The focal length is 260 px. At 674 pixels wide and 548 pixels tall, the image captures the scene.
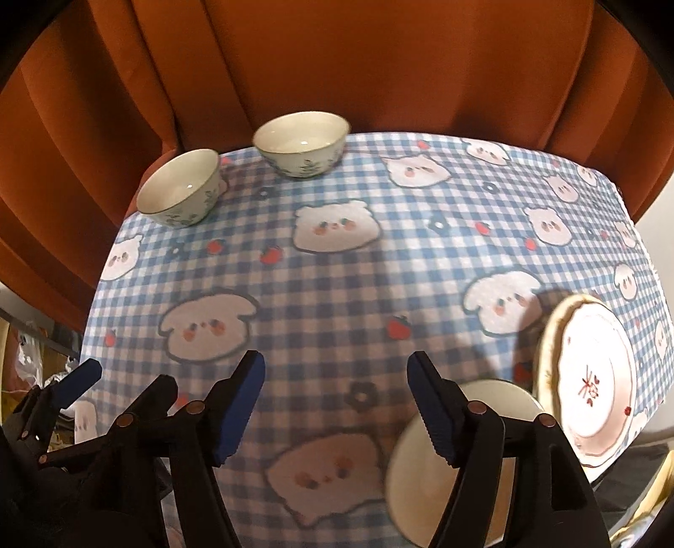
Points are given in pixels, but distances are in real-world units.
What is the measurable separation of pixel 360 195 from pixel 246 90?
0.789ft

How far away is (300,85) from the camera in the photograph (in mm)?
294

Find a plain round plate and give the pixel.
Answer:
(428, 484)

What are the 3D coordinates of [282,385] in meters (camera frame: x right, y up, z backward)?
(-0.045, -0.084, -0.212)

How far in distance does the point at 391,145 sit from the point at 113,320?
1.602 ft

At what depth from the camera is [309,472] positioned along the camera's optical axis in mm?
176

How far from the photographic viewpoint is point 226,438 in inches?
2.71

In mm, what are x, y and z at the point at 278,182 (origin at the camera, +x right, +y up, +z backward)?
(-78, 149, -336)

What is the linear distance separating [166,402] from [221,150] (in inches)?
16.42

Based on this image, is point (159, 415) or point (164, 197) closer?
point (159, 415)

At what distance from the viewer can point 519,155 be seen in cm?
36.0

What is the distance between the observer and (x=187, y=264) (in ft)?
0.915

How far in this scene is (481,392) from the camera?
0.134m

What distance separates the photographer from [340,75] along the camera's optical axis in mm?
284

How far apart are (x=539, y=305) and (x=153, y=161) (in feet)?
2.269

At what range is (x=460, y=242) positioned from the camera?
27.4 centimetres

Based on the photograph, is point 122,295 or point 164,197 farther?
point 164,197
